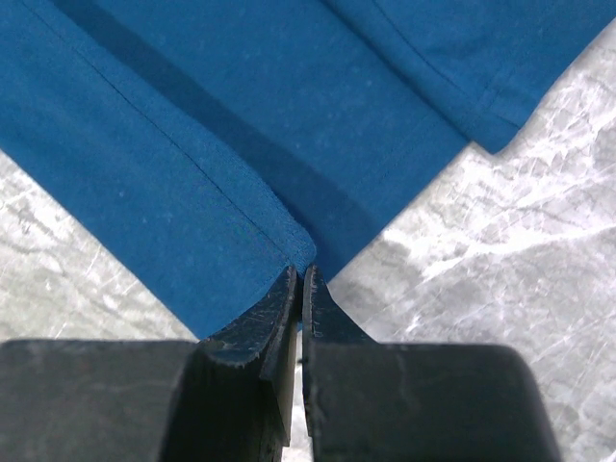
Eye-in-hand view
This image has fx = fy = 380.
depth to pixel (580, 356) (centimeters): 20.0
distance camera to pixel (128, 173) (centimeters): 19.6
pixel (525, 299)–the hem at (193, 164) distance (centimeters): 18.7
